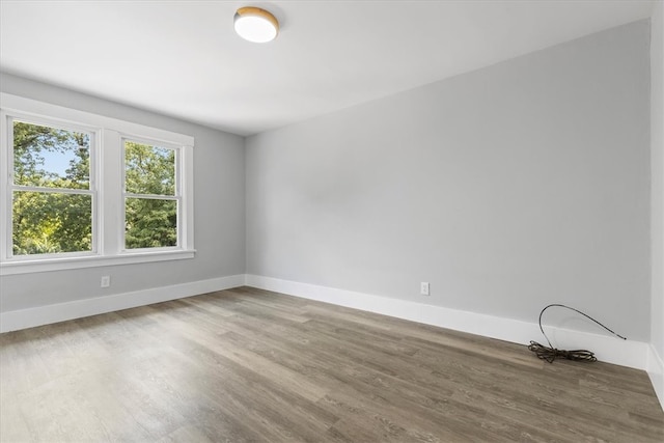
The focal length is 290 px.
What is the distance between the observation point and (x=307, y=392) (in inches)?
70.0

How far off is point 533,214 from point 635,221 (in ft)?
1.96

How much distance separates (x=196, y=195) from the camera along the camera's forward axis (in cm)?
424

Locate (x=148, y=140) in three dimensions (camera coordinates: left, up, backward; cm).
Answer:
(241, 106, -380)

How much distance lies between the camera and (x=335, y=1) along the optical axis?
1.87 m

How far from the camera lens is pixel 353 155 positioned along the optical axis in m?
3.56

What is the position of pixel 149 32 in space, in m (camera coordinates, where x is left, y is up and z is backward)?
(1.36, 1.41, -2.16)

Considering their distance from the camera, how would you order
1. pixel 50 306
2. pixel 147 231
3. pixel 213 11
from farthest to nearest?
1. pixel 147 231
2. pixel 50 306
3. pixel 213 11

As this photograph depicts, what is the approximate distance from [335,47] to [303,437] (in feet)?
8.70

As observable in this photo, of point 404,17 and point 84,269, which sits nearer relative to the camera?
point 404,17

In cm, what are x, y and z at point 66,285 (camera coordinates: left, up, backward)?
(282, -69, -308)

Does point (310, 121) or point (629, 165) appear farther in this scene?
point (310, 121)

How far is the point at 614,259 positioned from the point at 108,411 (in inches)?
136

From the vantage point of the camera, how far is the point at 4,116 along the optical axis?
9.18 feet

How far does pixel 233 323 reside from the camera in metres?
3.01

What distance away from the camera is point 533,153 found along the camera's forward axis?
2.43 meters

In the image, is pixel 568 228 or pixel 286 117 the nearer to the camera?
pixel 568 228

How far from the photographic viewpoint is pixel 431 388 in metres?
1.82

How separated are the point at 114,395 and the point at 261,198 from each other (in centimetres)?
321

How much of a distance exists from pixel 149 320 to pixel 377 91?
3.48 meters

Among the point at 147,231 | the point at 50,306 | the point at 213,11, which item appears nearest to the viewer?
the point at 213,11

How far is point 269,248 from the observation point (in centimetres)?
452

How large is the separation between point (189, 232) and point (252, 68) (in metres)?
2.51
